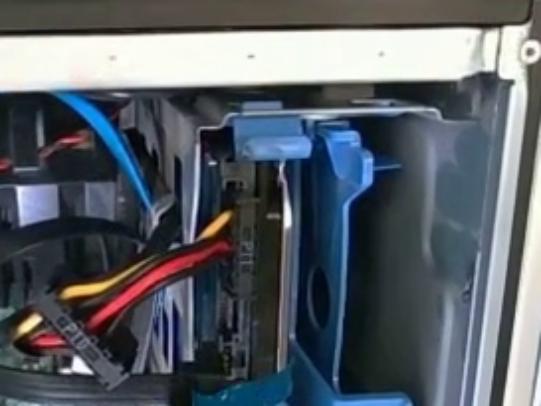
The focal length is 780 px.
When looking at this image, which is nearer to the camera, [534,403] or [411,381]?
[411,381]

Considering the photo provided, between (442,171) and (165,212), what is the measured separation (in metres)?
0.075

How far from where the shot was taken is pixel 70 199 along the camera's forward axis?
0.226m

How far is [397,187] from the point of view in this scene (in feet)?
0.781

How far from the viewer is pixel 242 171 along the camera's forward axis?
18.3cm

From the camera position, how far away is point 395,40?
6.59 inches

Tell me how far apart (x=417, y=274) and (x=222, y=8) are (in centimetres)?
11.0

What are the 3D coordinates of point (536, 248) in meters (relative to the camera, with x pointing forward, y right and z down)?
(0.396, 0.126, 0.022)

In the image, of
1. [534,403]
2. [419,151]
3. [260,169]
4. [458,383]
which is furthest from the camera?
[534,403]

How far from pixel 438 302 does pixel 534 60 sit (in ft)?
0.242

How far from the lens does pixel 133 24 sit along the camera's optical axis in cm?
15.2

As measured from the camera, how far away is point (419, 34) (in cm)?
16.9

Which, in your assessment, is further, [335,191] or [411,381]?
[411,381]

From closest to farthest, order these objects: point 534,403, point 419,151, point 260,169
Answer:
1. point 260,169
2. point 419,151
3. point 534,403

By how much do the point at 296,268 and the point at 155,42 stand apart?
0.097 meters

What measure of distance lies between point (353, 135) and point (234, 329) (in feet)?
0.185

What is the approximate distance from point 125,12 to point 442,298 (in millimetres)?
119

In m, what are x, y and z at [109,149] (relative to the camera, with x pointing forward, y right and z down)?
(0.219, -0.046, -0.015)

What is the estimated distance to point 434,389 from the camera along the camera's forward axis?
22.3 cm

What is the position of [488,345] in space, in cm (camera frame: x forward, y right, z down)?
(19.4, 5.1, 3.4)

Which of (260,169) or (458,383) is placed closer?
(260,169)

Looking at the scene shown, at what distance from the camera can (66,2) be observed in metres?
0.147

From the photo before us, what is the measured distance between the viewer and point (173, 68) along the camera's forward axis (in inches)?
6.15
